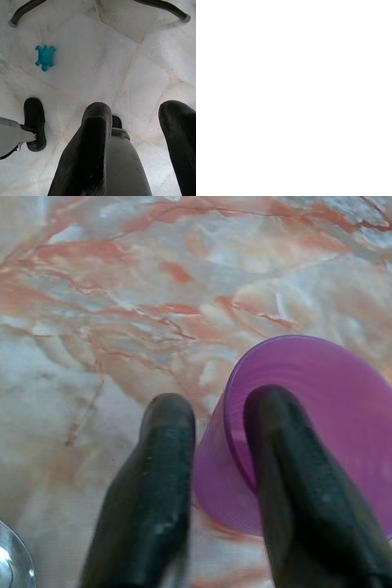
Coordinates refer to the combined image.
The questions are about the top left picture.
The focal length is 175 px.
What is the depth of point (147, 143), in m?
0.629
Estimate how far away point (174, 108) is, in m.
0.090
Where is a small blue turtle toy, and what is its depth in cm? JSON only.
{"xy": [45, 57], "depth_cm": 61.2}
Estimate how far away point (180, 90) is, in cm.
62.2
